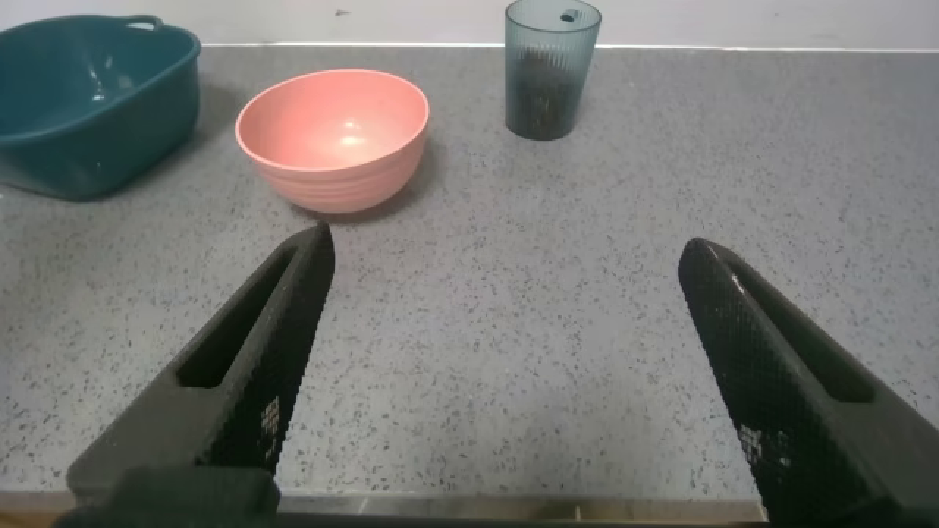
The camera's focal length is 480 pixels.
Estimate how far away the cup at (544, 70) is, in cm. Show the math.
Physical span ≈ 7.2 cm
Endpoints: (506, 70), (587, 70)
Span in the image = 587 - 506 = 81 px
Distance from the camera = focal length · physical span / span in the image = 480 · 7.2 / 81 = 42.7 cm
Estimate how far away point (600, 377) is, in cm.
29.3
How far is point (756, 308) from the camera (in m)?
0.094
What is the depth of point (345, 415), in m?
0.276
